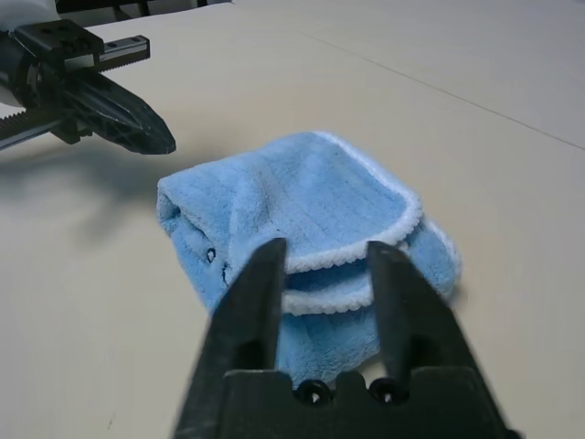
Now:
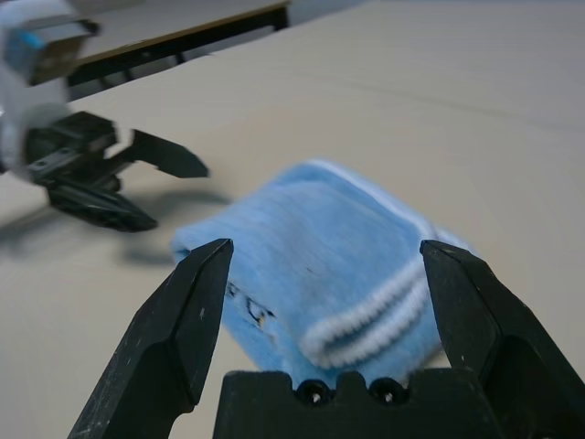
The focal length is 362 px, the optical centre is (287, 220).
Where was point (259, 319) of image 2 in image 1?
moved
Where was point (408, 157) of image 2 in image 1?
[417, 151]
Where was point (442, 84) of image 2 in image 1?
[468, 76]
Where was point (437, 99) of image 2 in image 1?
[459, 91]
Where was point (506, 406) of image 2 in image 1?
on the gripper
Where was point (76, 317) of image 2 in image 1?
[46, 267]
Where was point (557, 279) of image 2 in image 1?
[542, 307]
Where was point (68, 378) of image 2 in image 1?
[29, 329]
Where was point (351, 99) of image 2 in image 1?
[370, 76]
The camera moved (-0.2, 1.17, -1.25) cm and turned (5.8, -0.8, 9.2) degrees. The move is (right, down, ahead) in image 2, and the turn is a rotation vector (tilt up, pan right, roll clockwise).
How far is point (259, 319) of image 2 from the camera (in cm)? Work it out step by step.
Match in image 1: it moved, so can't triangulate
Depth by eye ≈ 19.5 cm
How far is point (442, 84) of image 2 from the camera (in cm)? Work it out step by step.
Match in image 1: (468, 76)
Lens distortion: small
Without the rotation = (468, 76) rotated by (-5.8, 0.8, -9.2) degrees = (446, 90)
Parallax in y = 90 - 84 = 6 px, too small to triangulate
Depth by eye ≈ 48.0 cm
